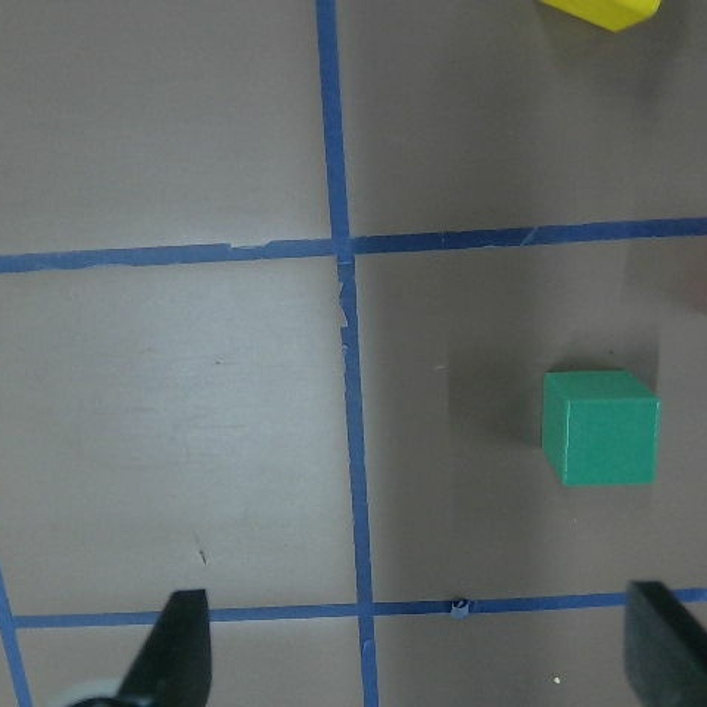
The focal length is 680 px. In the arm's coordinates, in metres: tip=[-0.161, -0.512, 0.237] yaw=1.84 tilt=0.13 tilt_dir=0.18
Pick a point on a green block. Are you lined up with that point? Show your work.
Green block: pixel (601, 413)
Spot straight below the gripper: (387, 351)
Gap right in the image ≈ 0.110 m
Gap up in the image ≈ -0.024 m
Image right, in the arm's axes = (cos(yaw), sin(yaw)) = (cos(1.84), sin(1.84)) = (-0.266, 0.964)
Image up, in the arm's axes = (-sin(yaw), cos(yaw)) = (-0.964, -0.266)
Move = gap right × image right + gap up × image up = 0.110 × (-0.266, 0.964) + (-0.024) × (-0.964, -0.266) = (-0.006, 0.112) m
New position = tip + move = (-0.161, -0.512) + (-0.006, 0.112) = (-0.167, -0.400) m
Distance to move = √((-0.006)² + 0.112²) = 0.112 m
Lined up (within 0.02 m)? 0.112 ≥ 0.02, so no
